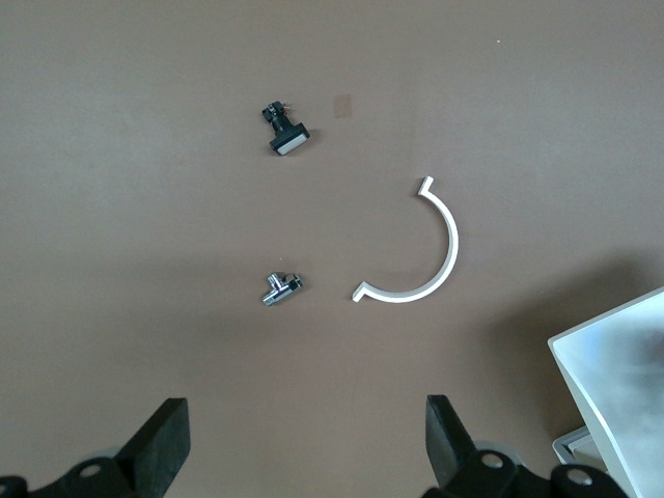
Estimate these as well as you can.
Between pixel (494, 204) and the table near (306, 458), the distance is 46.1 centimeters.
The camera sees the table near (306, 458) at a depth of 60.7 centimeters.
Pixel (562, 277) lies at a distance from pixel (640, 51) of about 29.9 centimeters.
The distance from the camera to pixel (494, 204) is 53.9 centimeters.
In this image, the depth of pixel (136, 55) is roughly 53.6 centimeters.
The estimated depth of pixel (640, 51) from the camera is 50.3 centimeters.
